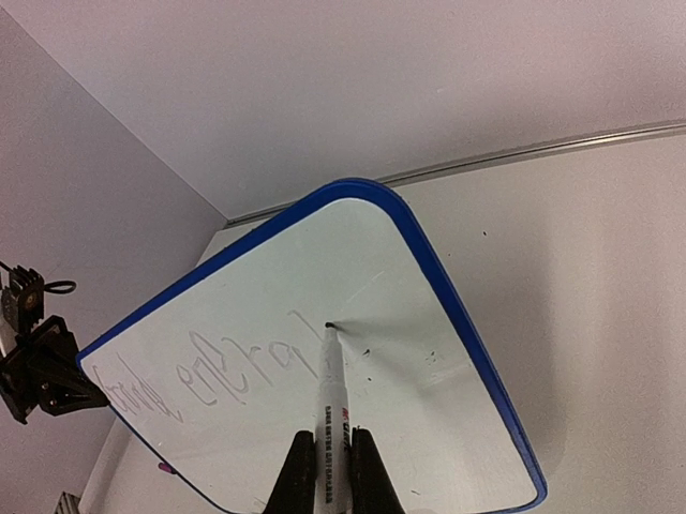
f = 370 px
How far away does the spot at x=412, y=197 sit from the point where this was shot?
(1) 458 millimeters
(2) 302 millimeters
1

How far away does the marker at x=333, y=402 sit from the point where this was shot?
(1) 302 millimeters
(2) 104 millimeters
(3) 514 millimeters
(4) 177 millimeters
2

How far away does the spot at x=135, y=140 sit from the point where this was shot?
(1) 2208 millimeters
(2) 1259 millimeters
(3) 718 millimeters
3

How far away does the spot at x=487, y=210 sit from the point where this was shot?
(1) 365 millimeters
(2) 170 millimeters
1

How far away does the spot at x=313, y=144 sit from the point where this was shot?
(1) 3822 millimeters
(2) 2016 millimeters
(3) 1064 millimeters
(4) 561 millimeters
4

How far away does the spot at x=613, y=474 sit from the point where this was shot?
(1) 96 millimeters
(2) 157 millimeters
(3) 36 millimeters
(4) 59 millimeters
2

